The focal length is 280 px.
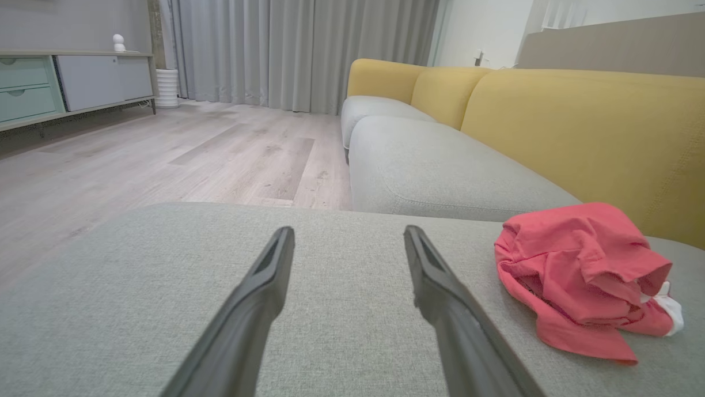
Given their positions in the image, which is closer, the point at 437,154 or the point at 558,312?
the point at 558,312

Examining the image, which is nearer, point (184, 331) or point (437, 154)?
point (184, 331)

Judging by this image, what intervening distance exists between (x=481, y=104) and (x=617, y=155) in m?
0.833

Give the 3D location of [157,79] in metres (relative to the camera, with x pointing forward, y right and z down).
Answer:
(2.605, -1.825, -1.115)

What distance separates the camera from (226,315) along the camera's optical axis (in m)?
0.065

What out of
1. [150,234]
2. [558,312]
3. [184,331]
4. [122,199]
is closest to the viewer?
[184,331]

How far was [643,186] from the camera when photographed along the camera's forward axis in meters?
0.641

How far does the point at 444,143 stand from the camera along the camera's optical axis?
103.6cm

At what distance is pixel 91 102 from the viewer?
1.783m

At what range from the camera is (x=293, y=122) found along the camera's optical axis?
2896 millimetres

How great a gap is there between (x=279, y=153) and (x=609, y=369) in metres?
1.875

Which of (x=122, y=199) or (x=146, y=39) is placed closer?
(x=122, y=199)

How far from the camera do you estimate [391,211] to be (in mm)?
639

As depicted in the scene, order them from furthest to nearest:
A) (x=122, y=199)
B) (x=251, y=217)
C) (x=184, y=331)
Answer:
(x=122, y=199)
(x=251, y=217)
(x=184, y=331)

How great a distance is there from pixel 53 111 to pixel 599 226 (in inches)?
93.99

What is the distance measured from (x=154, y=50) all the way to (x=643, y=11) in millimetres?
3523

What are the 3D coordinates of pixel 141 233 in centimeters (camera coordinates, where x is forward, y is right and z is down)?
(33.4, -25.8, 4.2)

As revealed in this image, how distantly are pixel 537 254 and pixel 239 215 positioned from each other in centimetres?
36.4

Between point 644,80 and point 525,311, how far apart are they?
0.852m

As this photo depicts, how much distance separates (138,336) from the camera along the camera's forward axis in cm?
20.4

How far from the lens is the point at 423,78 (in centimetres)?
246.4

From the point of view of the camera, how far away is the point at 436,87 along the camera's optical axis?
2.094 m

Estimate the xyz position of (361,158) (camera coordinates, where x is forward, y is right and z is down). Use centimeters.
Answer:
(107.3, 3.3, -15.1)
